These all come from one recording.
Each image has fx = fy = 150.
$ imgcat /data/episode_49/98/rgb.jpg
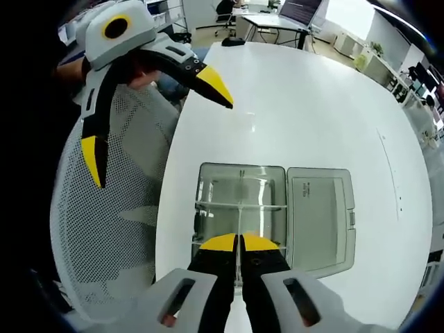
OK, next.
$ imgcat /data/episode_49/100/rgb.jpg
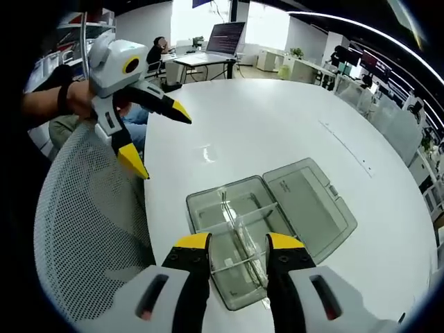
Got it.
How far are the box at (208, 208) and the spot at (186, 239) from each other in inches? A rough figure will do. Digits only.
6

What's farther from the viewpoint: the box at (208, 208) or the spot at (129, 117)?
spot at (129, 117)

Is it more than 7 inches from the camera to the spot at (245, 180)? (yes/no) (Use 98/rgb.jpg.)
Yes

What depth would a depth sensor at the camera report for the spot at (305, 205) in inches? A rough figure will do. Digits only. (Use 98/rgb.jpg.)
7

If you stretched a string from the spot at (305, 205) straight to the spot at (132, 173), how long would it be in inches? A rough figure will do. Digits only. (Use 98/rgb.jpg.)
11

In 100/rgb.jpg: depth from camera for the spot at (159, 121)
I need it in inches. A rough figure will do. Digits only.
15

